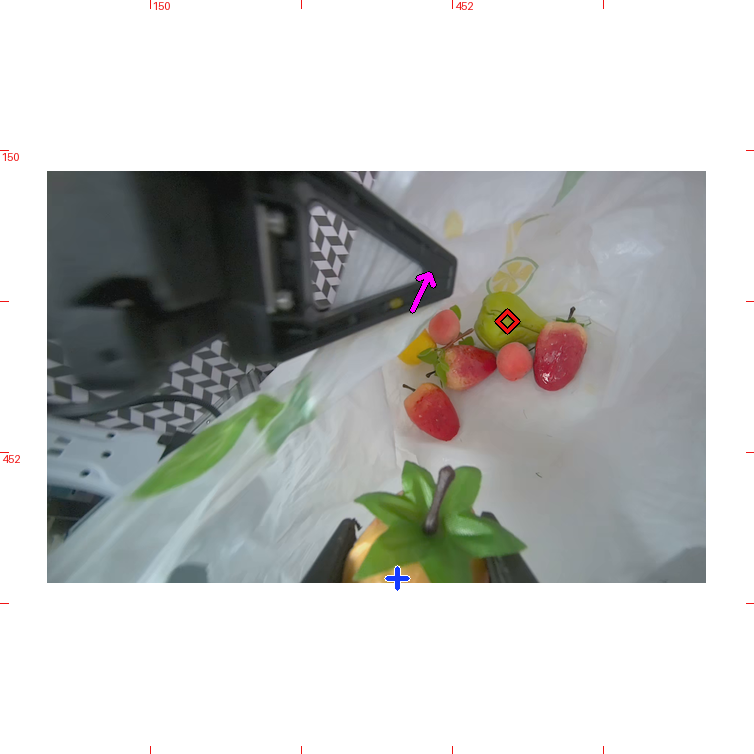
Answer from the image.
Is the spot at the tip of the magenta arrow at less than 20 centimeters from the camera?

yes

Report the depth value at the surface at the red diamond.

about 27.6 centimeters

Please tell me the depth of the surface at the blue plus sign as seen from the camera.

about 6.4 centimeters

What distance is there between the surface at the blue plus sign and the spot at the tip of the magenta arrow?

about 9.4 centimeters

